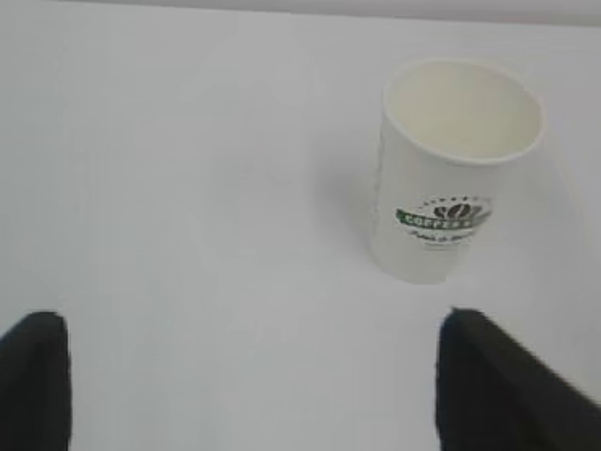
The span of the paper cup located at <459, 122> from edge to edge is 0.074 metres.
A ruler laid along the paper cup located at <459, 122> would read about 0.129 metres.
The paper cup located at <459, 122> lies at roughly 0.475 metres from the camera.
